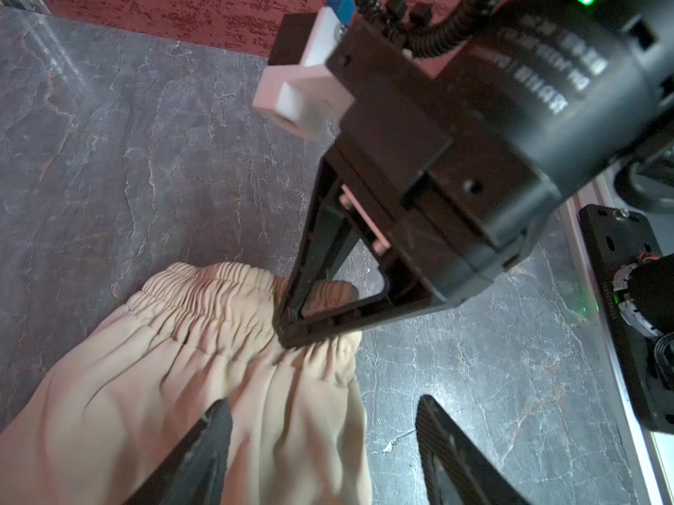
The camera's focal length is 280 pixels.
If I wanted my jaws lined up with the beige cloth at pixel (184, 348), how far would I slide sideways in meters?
left: 0.069 metres
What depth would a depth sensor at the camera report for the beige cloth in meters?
0.145 metres
